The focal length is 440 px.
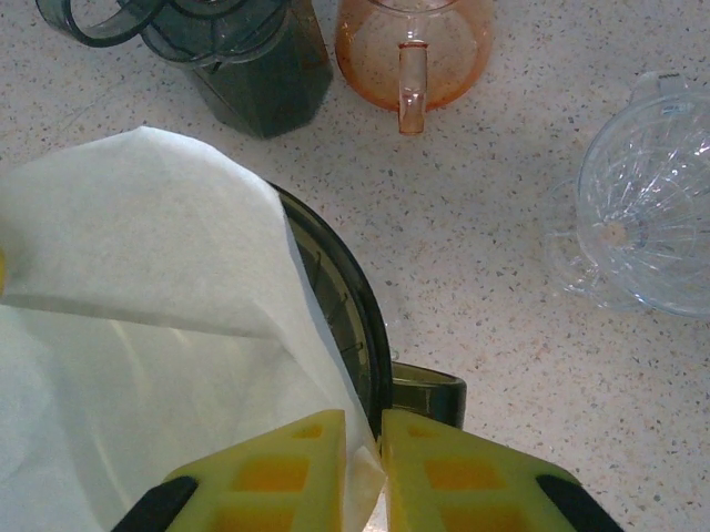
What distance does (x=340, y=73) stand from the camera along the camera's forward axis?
0.31 m

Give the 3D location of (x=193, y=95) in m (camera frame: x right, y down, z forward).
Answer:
(-0.119, -0.128, 0.315)

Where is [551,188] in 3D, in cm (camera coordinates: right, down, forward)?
(12.7, -5.3, 28.1)

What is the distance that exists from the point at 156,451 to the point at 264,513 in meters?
0.07

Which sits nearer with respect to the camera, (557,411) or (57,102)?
(557,411)

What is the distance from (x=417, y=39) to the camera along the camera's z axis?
0.23m

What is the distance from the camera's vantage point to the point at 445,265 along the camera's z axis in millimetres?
283

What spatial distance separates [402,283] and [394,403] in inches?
7.26

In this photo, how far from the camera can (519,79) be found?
292 millimetres

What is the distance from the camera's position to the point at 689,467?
0.836 feet

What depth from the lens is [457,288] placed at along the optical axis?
281 millimetres

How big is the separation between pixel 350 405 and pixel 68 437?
0.07 metres

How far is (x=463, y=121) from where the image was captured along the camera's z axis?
11.52 inches

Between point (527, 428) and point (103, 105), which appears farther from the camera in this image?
point (103, 105)

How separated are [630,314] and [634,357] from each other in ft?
0.09

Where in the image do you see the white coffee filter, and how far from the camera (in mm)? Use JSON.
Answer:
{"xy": [144, 255], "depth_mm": 113}

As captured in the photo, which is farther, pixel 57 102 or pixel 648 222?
pixel 57 102

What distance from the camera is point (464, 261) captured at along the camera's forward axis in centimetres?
28.2
